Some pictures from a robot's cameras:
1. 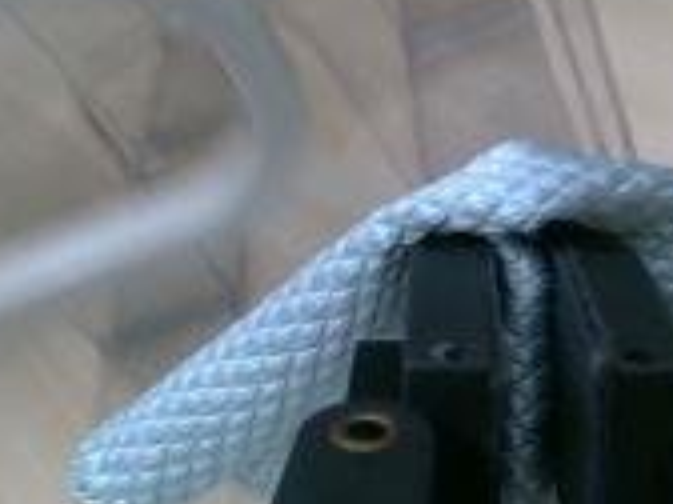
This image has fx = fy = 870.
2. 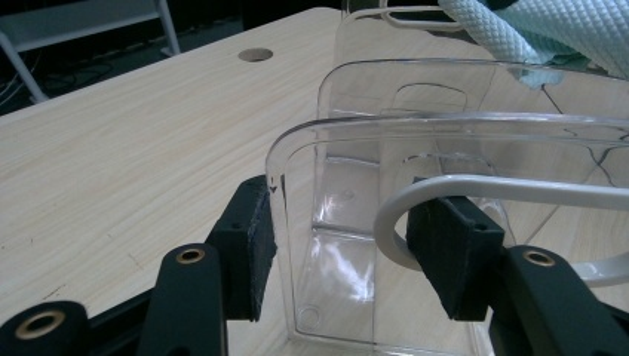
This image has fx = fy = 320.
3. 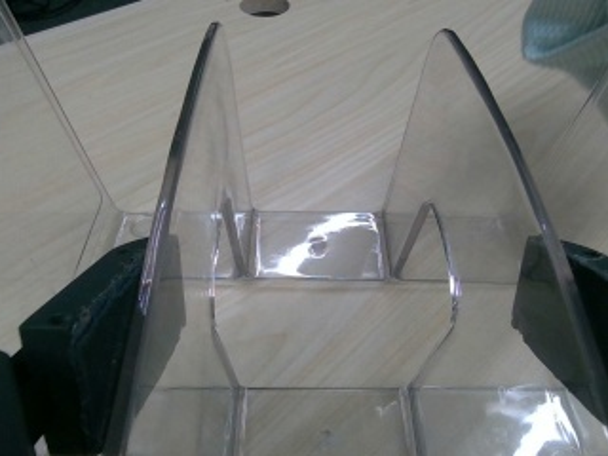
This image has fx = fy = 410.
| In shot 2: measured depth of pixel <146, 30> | 2.145m |
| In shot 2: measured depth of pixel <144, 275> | 0.207m |
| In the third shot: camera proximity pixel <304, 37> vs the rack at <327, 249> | the rack at <327, 249> |
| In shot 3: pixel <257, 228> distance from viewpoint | 0.245m |
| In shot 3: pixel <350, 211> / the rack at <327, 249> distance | 0.032m |
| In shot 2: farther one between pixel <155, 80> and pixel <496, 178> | pixel <155, 80> |
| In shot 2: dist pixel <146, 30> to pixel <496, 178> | 2.574m |
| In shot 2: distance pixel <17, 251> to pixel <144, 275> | 0.096m |
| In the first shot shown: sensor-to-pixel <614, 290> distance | 0.081m |
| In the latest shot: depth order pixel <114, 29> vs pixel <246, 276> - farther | pixel <114, 29> |
